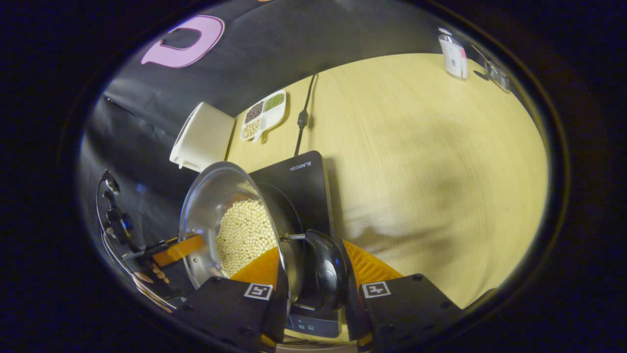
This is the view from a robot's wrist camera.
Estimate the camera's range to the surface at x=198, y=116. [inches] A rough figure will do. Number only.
13

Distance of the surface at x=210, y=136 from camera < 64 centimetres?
Yes.

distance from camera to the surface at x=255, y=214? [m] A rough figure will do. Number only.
0.23

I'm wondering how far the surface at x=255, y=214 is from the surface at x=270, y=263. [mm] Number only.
138

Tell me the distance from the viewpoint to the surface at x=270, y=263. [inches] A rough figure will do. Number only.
4

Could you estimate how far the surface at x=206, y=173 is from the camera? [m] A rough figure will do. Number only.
0.22

